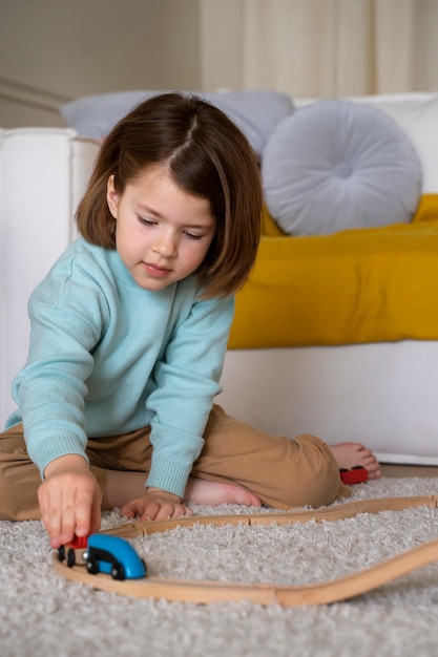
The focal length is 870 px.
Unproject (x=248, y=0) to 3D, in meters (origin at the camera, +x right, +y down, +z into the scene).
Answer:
(0.12, -1.36, 3.61)

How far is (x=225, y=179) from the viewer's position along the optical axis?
1061mm

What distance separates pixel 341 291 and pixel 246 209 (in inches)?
21.3

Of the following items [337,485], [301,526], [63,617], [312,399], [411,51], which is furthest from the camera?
[411,51]

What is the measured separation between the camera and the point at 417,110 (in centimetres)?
228

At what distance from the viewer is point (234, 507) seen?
1.19m

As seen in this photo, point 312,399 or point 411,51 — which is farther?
point 411,51

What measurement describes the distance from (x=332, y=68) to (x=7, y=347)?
7.95 feet

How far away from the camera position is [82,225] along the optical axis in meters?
1.18

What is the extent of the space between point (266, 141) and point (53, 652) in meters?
1.82

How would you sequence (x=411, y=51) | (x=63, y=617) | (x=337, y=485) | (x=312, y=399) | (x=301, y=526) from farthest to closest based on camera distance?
(x=411, y=51), (x=312, y=399), (x=337, y=485), (x=301, y=526), (x=63, y=617)

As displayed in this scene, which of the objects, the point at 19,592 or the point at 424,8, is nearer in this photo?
the point at 19,592

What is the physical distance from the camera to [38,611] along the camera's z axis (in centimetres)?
70

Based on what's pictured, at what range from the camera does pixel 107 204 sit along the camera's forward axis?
115 cm

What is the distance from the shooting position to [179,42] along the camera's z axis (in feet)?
12.3

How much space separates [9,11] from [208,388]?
6.49ft

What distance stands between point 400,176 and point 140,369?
3.85 ft

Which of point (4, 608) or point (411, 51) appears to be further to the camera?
point (411, 51)

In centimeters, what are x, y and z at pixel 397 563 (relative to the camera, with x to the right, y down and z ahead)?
(14, 19, 70)

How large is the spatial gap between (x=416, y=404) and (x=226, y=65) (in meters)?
2.64

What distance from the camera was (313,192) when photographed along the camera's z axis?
212cm

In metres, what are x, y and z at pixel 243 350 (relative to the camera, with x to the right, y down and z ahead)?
(0.05, 0.04, 1.68)

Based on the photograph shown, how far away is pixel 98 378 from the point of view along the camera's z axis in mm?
1169
